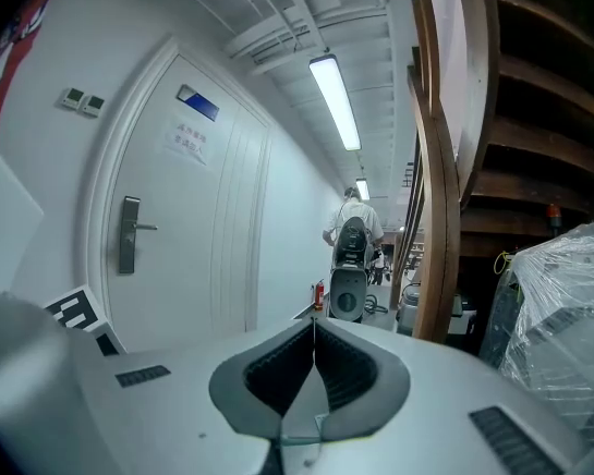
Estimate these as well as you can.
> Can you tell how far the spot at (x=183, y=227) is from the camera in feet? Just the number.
3.1
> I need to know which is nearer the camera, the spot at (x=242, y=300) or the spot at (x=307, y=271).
spot at (x=242, y=300)
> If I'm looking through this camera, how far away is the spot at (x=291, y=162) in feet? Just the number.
6.4
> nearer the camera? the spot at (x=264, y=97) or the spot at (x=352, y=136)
spot at (x=264, y=97)
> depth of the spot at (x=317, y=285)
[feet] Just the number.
9.3
